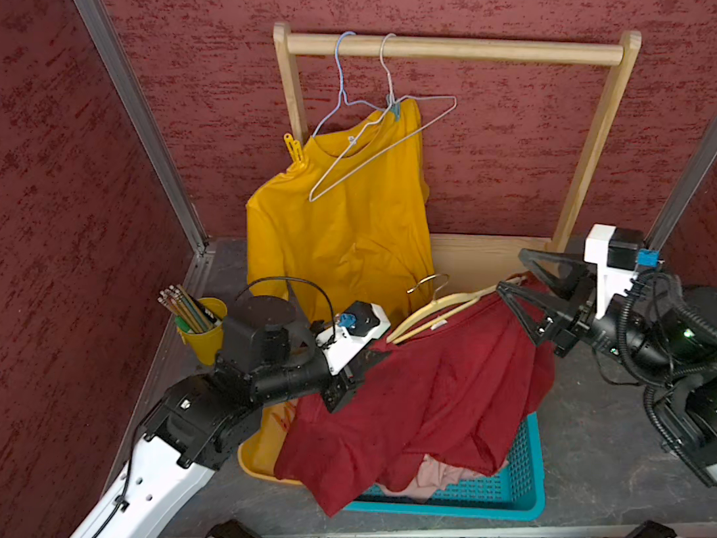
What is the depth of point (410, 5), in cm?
81.7
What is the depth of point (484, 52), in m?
0.708
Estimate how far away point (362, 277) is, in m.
1.041
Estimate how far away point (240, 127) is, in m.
1.013
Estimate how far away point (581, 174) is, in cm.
87.2
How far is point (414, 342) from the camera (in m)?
0.648
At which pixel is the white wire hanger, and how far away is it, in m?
(412, 133), 0.917 m
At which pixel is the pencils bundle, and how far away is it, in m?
(179, 300), 0.895 m
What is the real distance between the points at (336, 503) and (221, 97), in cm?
79.6
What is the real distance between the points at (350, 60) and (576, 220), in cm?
53.2
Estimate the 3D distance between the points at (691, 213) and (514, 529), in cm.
82.6
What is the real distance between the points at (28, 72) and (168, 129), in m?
0.322
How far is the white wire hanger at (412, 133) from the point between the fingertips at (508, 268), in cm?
47.3
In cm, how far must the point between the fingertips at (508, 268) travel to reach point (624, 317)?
13.3
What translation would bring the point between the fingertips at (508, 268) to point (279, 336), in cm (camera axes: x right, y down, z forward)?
-24.6, 7.1, -6.4
